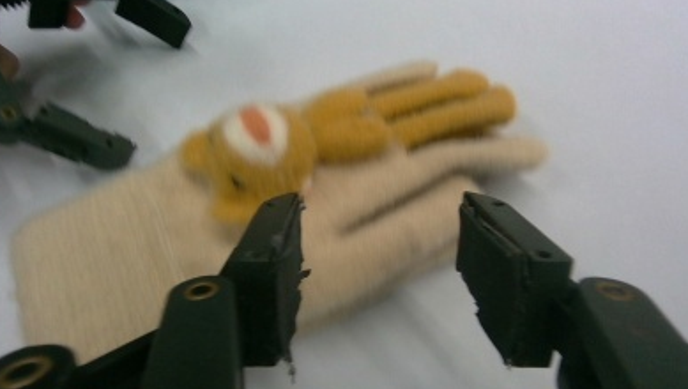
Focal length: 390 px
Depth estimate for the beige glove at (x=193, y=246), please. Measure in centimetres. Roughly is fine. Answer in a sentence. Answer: From where the picture was taken, the beige glove at (x=193, y=246) is about 15 cm away.
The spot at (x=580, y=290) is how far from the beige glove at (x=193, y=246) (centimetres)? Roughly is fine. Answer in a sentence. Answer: Between the beige glove at (x=193, y=246) and the spot at (x=580, y=290), the distance is 13 cm.
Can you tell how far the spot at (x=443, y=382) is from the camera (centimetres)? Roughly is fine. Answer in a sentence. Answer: The range from the camera to the spot at (x=443, y=382) is 13 cm.
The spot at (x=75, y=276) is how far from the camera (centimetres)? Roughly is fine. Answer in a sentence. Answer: The spot at (x=75, y=276) sits 15 cm from the camera.
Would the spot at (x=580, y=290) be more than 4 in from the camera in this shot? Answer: no
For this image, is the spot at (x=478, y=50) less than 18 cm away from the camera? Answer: no
